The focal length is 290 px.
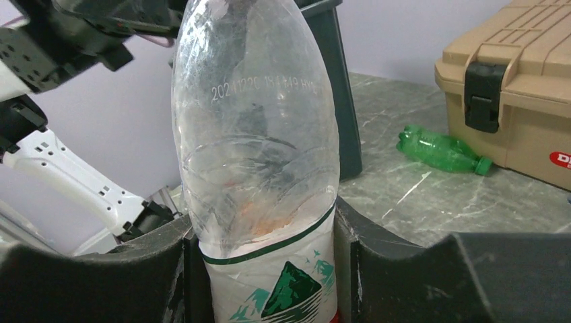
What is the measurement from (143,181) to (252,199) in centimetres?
81.5

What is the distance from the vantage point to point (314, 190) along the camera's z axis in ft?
0.29

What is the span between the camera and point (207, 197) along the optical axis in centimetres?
8.1

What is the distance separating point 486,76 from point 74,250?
971 mm

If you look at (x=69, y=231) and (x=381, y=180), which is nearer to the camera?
(x=381, y=180)

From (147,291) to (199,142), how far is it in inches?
1.49

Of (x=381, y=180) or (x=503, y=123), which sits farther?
(x=381, y=180)

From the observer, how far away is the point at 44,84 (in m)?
0.27

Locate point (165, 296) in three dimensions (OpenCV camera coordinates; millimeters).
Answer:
(-32, 35, 74)

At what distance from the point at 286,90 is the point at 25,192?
82.8 cm

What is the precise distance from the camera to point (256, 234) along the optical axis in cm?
8.2

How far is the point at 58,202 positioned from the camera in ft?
2.27

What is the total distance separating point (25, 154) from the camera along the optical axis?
416 mm

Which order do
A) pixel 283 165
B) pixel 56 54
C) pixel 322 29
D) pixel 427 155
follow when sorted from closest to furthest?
pixel 283 165, pixel 56 54, pixel 322 29, pixel 427 155

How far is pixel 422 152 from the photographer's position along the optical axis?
55.2cm

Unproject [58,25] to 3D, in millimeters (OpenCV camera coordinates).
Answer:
(-184, -107, 229)

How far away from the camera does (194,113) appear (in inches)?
3.11

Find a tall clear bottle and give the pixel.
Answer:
(260,169)
